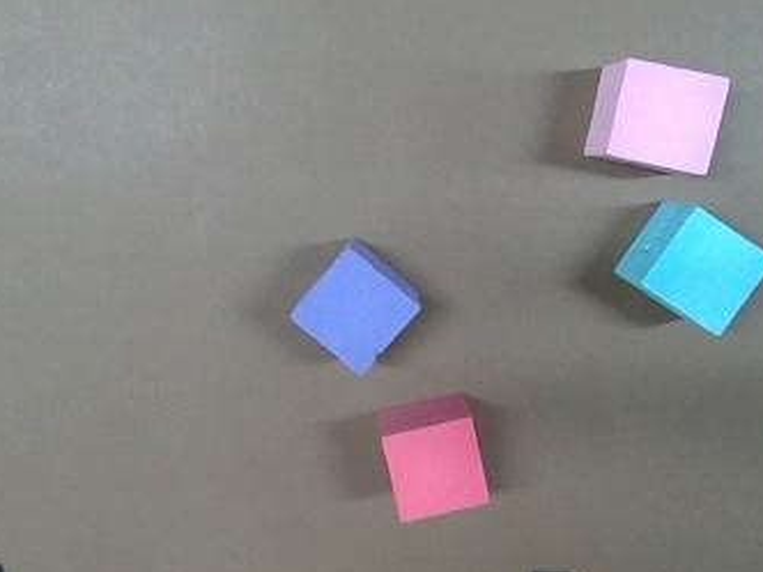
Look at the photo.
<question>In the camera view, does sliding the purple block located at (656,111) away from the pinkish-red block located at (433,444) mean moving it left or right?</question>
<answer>Right.</answer>
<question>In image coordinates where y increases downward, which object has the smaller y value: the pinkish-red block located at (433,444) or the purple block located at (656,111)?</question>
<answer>The purple block.</answer>
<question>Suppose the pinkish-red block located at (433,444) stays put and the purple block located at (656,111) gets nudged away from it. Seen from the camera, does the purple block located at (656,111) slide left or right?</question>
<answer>Right.</answer>
